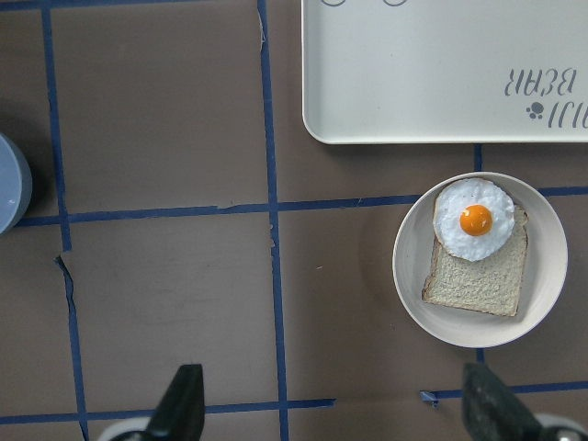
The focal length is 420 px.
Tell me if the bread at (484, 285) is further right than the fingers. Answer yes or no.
yes
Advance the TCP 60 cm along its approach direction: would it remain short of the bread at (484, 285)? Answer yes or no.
no
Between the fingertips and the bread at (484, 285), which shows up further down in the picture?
the fingertips
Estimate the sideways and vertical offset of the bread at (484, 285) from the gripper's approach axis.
20.3 cm to the right, 5.0 cm down
